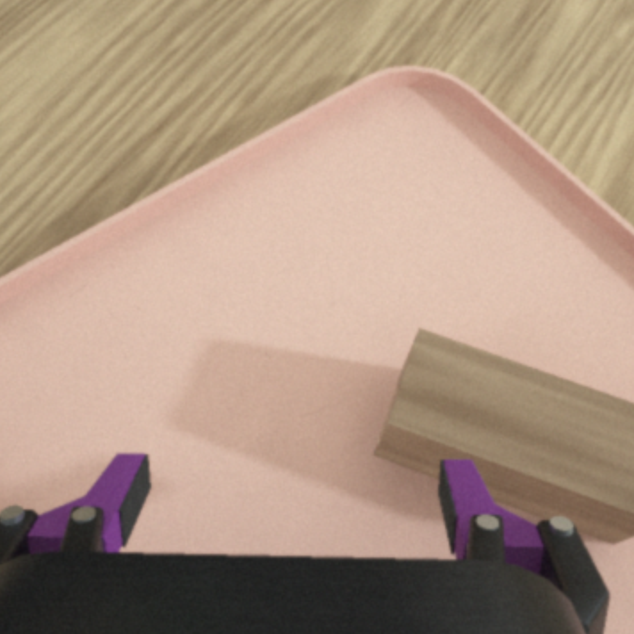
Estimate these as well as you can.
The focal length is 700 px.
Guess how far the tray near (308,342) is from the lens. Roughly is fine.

9 inches.

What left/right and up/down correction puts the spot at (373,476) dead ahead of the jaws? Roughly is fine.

Move the gripper 1 inch right and 1 inch down.

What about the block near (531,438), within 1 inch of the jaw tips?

nope

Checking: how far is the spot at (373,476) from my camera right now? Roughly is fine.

Somewhere near 8 inches.

